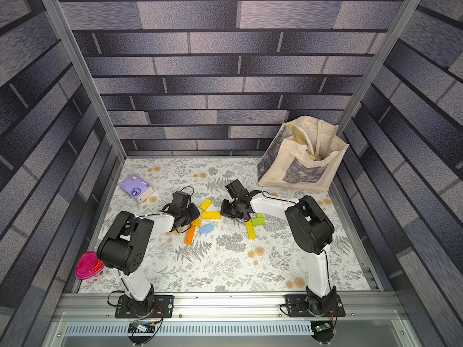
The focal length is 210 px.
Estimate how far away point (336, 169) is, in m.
0.96
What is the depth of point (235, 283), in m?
0.81
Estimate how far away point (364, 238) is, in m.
0.94
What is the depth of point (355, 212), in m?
1.00
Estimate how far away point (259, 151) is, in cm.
125.7
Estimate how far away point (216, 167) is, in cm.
119.5
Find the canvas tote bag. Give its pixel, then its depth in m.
(301, 152), 0.889 m
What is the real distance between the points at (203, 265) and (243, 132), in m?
0.70
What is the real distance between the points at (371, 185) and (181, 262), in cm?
86.2
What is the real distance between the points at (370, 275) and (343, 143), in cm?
54.6
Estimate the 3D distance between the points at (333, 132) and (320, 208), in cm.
56.6
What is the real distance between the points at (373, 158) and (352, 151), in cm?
14.2
